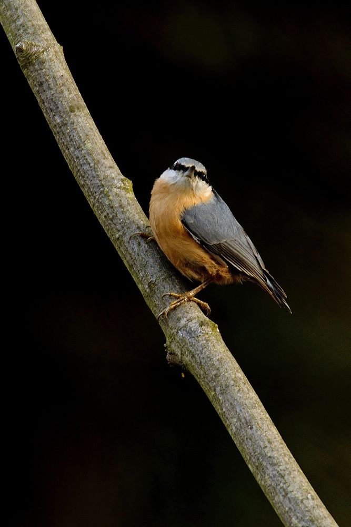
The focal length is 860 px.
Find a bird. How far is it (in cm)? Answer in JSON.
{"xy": [202, 235], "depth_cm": 52.9}
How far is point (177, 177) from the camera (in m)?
0.538
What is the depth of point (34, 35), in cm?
50.1
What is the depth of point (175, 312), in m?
0.464
